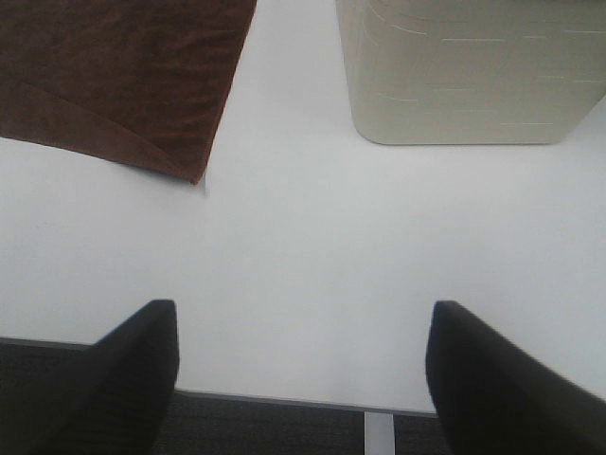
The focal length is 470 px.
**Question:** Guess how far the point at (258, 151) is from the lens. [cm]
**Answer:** 43.3 cm, roughly.

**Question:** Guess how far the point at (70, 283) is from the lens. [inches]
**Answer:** That's 13.8 in.

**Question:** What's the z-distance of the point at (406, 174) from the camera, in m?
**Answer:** The camera is 0.422 m from the point at (406, 174).

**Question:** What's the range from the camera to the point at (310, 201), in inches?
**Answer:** Somewhere near 15.8 in.

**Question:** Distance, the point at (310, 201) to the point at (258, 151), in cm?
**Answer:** Looks like 7.3 cm.

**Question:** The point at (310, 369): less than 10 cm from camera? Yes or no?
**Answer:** no

